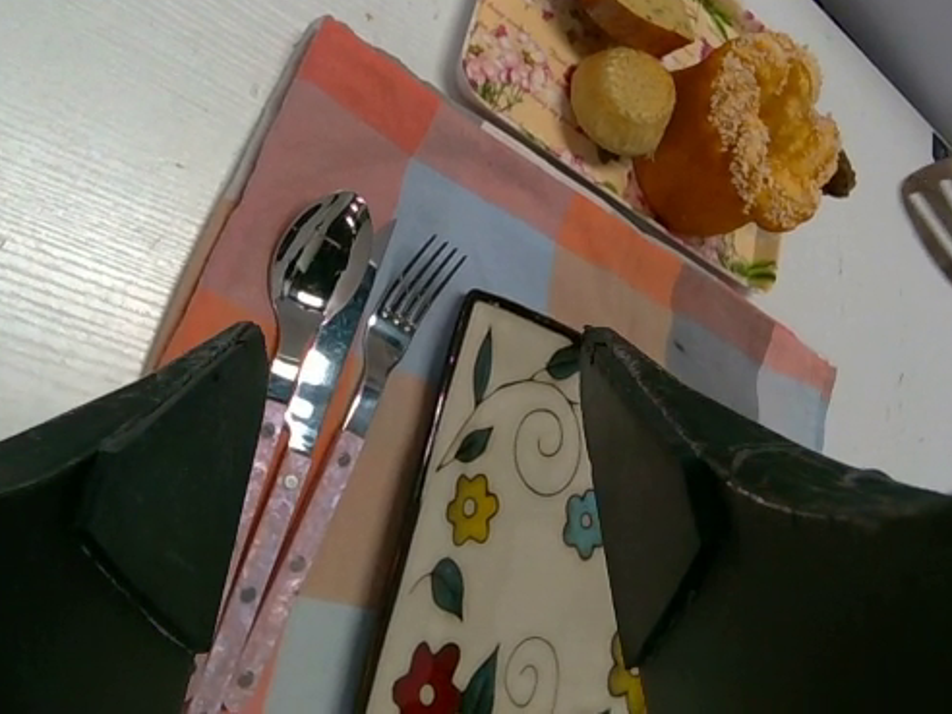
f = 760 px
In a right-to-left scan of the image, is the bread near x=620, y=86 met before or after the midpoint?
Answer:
before
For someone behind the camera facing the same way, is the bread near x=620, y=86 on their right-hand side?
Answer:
yes
